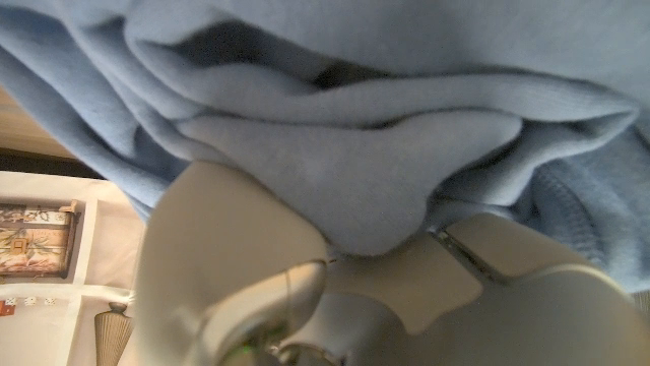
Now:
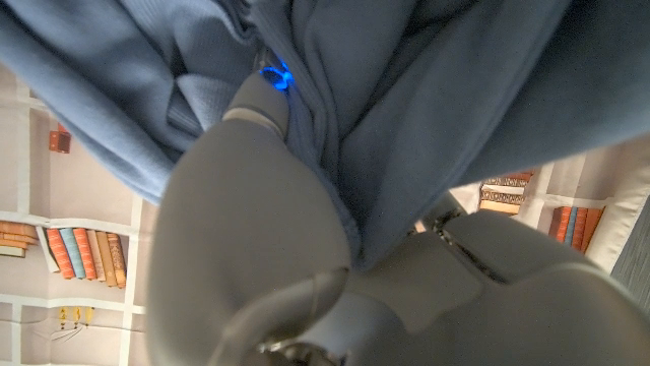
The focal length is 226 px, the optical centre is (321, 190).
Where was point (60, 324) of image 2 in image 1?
out of view
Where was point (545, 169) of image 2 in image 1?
hidden
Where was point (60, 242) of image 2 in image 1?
out of view
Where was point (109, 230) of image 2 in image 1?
out of view
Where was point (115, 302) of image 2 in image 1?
out of view
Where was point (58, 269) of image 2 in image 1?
out of view
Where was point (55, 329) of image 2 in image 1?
out of view
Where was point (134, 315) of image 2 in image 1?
out of view
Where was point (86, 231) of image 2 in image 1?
out of view
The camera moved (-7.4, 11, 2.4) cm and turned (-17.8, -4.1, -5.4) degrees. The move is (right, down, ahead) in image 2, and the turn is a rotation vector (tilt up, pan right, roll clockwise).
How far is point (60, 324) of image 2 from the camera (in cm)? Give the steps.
Match in image 1: out of view, so can't triangulate
Estimated depth ≈ 47.4 cm
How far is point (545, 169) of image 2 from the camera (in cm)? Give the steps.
Match in image 1: hidden, so can't triangulate
Estimated depth ≈ 51.9 cm
